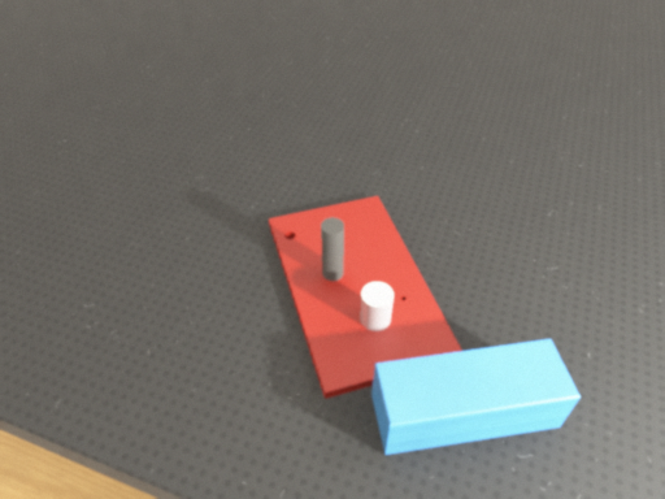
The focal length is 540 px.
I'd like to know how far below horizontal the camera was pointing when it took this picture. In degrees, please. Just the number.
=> 47
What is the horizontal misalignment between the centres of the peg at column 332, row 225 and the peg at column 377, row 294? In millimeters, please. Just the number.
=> 53
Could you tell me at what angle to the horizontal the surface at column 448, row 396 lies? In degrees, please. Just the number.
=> 0
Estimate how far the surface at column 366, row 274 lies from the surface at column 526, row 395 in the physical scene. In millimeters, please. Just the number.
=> 150
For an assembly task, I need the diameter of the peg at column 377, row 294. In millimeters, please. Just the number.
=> 22
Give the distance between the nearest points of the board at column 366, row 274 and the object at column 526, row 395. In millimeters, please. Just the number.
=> 7
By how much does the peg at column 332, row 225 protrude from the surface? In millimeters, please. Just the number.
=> 51
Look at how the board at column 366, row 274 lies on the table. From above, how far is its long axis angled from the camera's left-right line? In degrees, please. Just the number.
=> 73
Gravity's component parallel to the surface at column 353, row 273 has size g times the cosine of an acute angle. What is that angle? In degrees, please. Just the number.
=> 90
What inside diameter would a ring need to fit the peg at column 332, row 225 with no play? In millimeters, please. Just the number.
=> 17
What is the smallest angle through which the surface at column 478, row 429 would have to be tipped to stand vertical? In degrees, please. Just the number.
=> 0
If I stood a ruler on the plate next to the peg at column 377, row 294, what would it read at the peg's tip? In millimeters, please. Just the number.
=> 28
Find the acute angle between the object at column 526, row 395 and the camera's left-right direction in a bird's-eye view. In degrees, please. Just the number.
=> 9
